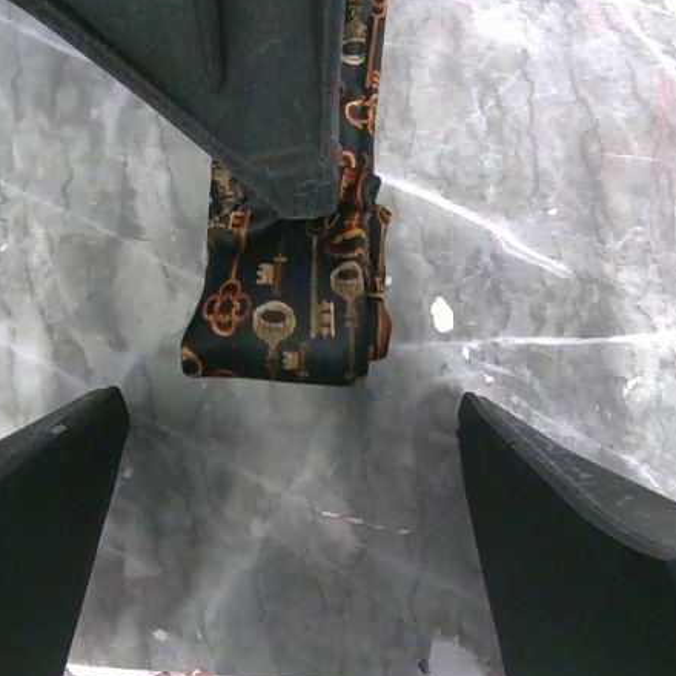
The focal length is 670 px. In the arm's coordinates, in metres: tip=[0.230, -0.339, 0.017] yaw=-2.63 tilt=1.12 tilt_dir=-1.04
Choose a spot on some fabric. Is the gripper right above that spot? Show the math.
Fabric: pixel (288, 326)
Spot straight below the gripper: (290, 411)
Offset right in the image ≈ 0.001 m
Offset up in the image ≈ 0.014 m
Image right, in the arm's axes = (cos(yaw), sin(yaw)) = (cos(-2.63), sin(-2.63)) = (-0.872, -0.490)
Image up, in the arm's axes = (-sin(yaw), cos(yaw)) = (0.490, -0.872)
Move = offset right * image right + offset up * image up = 0.001 * (-0.872, -0.490) + 0.014 * (0.490, -0.872) = (0.006, -0.013) m
New position = tip + move = (0.230, -0.339) + (0.006, -0.013) = (0.236, -0.352) m
Distance to move = sqrt(0.006^2 + (-0.013)^2) = 0.014 m
Lined up (within 0.02 m)? 0.014 < 0.02, so yes
